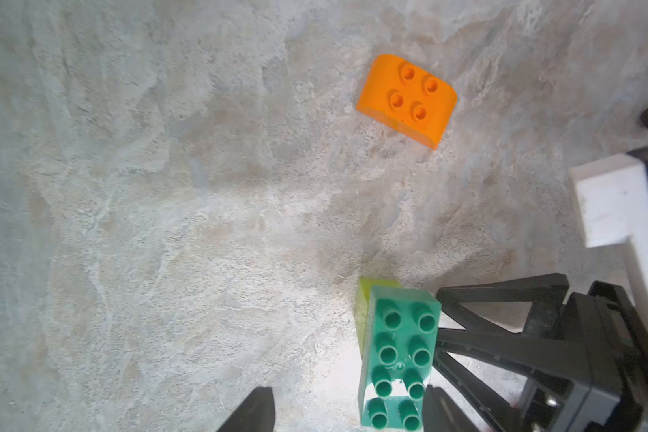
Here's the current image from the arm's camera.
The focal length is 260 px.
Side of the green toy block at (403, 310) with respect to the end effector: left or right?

right

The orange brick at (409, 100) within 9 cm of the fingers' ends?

no

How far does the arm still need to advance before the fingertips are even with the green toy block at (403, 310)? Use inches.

1.4

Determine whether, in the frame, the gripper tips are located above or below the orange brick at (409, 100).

below

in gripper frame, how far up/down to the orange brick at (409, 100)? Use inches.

up by 3.5

